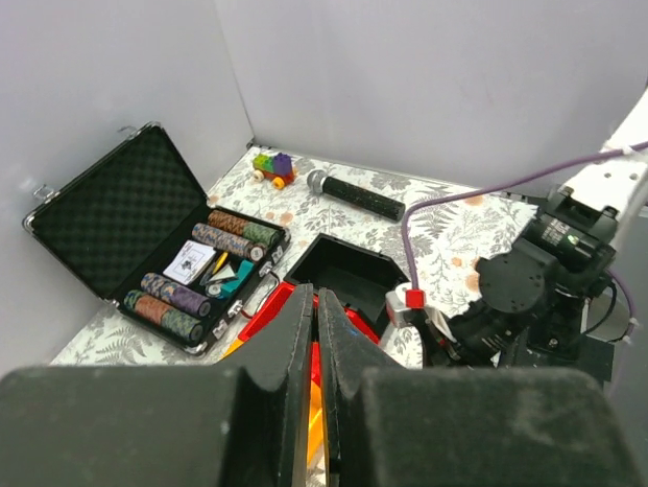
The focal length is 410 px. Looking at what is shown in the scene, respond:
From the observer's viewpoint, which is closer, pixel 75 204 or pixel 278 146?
pixel 75 204

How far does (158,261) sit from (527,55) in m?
0.767

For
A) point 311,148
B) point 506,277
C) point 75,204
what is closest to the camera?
point 506,277

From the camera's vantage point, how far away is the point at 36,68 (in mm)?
615

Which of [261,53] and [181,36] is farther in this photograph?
[261,53]

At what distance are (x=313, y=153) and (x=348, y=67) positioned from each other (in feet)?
0.880

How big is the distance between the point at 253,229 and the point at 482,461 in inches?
31.77

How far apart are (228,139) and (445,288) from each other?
2.132 feet

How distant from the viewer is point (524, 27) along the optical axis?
659 millimetres

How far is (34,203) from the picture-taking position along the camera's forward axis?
25.93 inches

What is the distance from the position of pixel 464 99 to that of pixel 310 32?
33.7 centimetres

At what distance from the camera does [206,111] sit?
0.944 meters

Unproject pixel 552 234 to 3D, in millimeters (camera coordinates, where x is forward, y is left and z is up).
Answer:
(411, -230, 9)

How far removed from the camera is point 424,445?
3.4cm

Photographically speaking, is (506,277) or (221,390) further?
(506,277)

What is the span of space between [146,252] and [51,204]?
0.641 feet

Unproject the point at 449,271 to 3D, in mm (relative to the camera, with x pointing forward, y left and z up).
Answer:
(745, -227, -50)

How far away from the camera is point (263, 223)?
838 mm

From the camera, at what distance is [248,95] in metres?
1.032

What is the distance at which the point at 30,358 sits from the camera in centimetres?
69.9

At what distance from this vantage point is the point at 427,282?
736 millimetres

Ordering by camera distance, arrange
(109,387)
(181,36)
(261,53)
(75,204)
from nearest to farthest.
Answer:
(109,387), (75,204), (181,36), (261,53)

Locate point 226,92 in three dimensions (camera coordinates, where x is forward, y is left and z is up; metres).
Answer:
(0.988, 0.235, 0.365)
